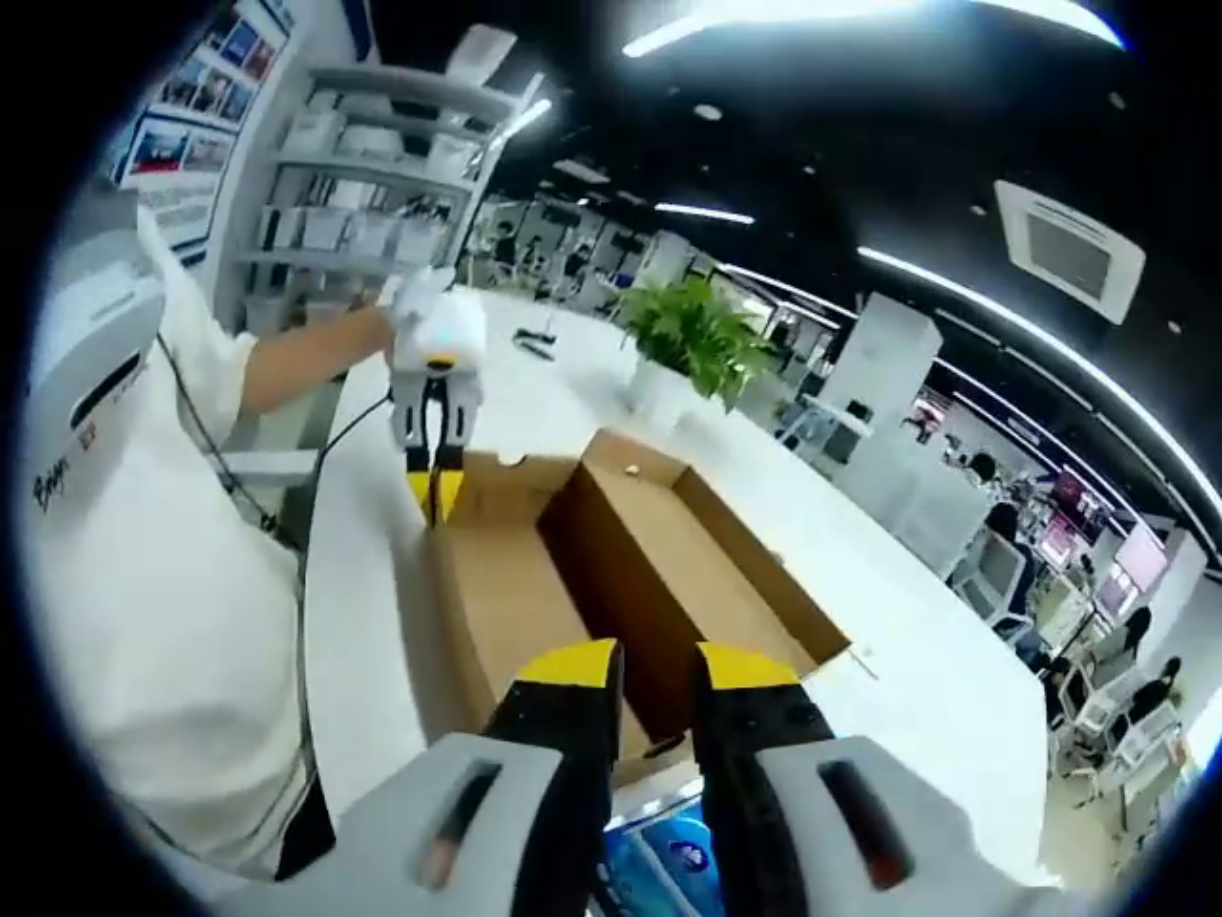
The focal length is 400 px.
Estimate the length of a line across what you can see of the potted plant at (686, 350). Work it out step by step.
Actual size ≈ 26.7 cm
Edge pixels: (639, 360), (761, 336)
Apparent size = √((761 − 639)² + (360 − 336)²) = 124 px
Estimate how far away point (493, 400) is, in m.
0.666
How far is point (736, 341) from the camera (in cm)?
78.7
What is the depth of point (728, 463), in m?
0.876
